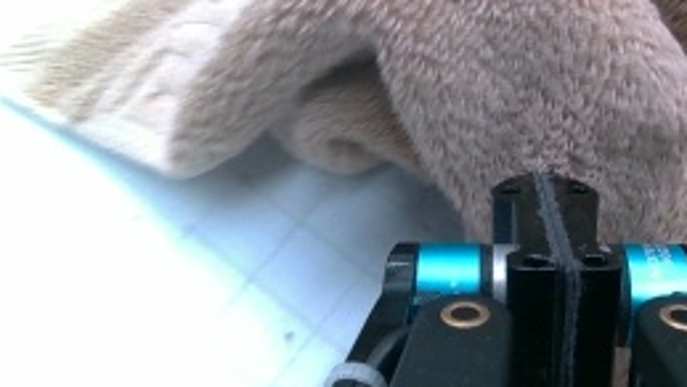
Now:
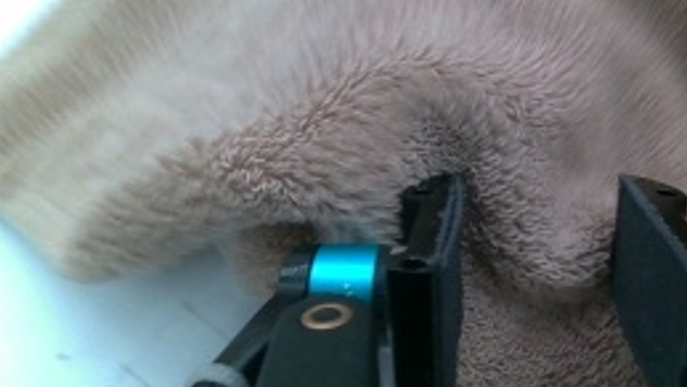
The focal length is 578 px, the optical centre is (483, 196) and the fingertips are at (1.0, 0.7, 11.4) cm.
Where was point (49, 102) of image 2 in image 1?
[115, 39]
